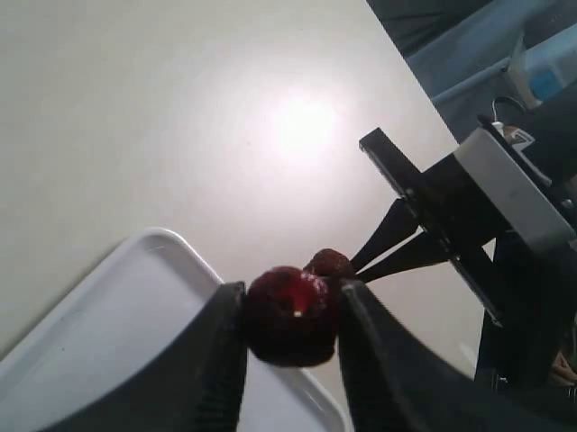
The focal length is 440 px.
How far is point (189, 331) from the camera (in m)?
0.090
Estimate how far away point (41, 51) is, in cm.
33.4
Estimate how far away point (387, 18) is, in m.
2.621
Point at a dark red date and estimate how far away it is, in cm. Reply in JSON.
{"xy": [290, 317], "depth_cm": 10.5}
